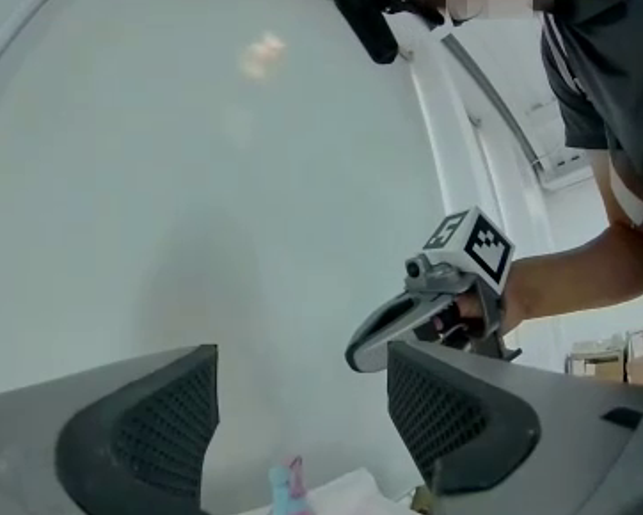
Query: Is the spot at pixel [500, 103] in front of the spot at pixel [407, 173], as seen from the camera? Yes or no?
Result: No
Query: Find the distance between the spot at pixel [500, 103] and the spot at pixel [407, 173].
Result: 172.0 cm
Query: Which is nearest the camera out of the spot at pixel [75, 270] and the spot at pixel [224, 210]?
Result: The spot at pixel [75, 270]
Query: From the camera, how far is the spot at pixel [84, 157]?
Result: 34.0 cm
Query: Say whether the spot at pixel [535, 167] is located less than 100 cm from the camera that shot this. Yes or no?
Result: No
